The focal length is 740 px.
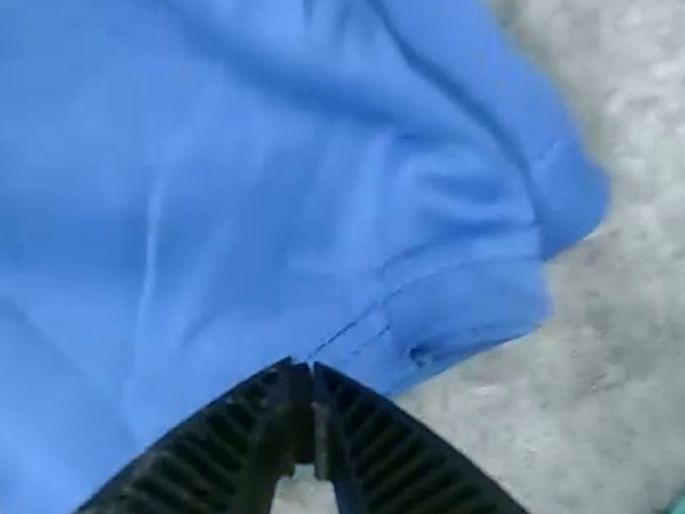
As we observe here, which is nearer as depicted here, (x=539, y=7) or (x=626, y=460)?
(x=539, y=7)

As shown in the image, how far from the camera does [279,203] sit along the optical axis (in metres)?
0.16

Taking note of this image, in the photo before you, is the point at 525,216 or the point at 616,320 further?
the point at 616,320

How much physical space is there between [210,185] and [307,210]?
0.069 ft

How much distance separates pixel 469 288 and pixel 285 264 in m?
0.04

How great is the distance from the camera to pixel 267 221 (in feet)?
0.53

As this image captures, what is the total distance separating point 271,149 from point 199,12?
0.03 metres

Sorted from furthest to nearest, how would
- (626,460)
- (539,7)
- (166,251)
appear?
1. (626,460)
2. (166,251)
3. (539,7)

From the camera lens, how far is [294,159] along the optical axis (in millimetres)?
155

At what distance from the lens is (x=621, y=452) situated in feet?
0.62

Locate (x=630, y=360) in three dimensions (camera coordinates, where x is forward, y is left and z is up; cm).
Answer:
(17.8, -6.9, -2.5)

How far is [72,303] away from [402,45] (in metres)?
0.10

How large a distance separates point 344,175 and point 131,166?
0.05 meters

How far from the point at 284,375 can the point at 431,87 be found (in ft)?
0.20

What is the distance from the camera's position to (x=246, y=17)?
0.15 m

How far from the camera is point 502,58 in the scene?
144 millimetres

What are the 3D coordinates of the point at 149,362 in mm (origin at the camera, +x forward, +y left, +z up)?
(180, 47, -26)

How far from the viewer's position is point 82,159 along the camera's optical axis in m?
0.17

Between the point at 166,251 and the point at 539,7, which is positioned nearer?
the point at 539,7

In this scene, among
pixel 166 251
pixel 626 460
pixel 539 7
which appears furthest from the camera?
pixel 626 460

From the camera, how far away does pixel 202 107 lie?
0.515 feet

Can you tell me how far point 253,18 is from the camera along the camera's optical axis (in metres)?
0.15

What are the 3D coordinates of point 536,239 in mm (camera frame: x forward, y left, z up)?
(155, -40, 4)
